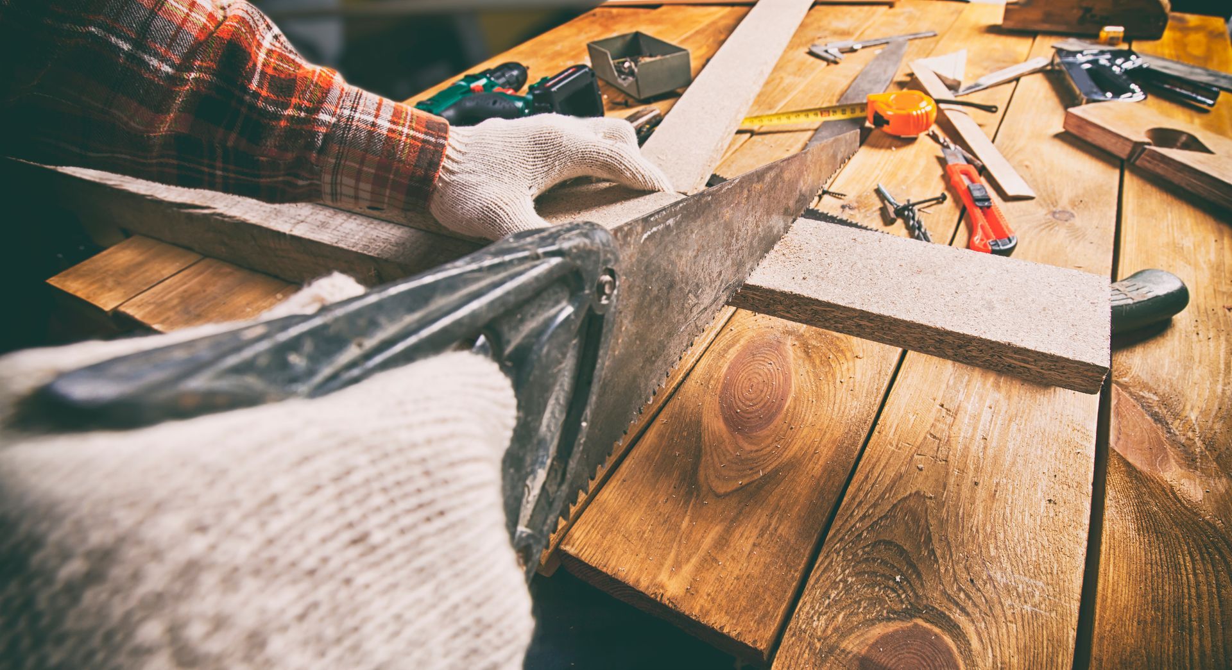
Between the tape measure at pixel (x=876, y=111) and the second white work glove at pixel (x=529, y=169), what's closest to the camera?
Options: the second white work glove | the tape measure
the second white work glove
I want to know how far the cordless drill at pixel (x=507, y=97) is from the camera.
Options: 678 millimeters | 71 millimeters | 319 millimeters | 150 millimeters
678 millimeters
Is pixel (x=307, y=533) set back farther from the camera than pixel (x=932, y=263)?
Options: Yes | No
No
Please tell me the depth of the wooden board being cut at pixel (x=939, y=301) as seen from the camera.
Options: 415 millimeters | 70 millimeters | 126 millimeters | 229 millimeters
415 millimeters
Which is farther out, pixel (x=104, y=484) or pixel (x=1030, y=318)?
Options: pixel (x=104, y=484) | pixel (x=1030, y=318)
pixel (x=1030, y=318)
